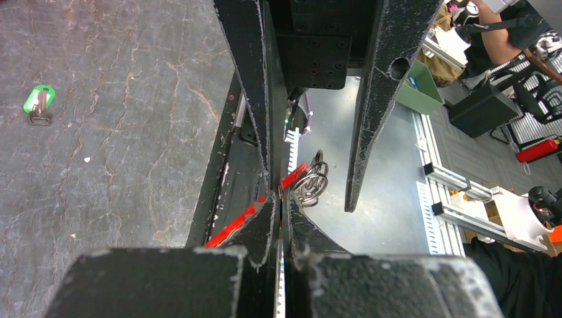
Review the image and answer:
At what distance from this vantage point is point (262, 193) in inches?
18.35

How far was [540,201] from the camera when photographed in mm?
722

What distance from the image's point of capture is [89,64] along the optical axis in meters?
0.430

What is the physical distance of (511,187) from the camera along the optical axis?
2.880m

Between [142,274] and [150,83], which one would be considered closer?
[142,274]

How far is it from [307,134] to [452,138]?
267.9 cm

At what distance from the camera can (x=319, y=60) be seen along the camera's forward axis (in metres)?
0.160

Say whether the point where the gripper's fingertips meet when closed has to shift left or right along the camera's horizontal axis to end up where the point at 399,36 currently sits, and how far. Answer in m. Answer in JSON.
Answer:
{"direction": "right", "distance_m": 0.046}

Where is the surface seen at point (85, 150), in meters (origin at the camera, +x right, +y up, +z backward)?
(-0.261, 0.012, -0.371)

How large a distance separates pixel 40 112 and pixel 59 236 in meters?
0.167

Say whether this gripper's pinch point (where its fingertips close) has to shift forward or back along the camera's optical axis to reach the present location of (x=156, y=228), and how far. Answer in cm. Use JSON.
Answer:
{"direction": "forward", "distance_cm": 22.1}

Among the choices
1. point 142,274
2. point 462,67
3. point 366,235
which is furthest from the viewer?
point 462,67

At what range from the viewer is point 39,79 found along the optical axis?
0.384 meters

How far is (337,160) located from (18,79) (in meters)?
0.522

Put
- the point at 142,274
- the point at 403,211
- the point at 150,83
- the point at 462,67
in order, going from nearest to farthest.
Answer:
the point at 142,274, the point at 150,83, the point at 403,211, the point at 462,67

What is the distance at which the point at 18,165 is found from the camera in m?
0.329

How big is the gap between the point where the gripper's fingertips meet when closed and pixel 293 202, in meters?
0.029

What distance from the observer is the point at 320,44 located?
148mm

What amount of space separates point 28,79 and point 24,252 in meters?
0.230

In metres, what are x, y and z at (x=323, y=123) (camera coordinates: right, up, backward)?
(0.084, 0.080, -0.634)

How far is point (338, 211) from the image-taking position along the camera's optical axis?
21.02 inches

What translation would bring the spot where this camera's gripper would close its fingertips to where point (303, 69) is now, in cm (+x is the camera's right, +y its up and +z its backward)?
(1.2, 7.2, -2.1)

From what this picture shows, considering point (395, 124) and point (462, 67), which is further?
point (462, 67)

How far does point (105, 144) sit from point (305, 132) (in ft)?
1.155

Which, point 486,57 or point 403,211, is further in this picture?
point 486,57

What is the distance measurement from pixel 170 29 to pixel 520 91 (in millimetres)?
3808

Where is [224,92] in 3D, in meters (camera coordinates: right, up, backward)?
(-0.115, 0.126, -0.537)
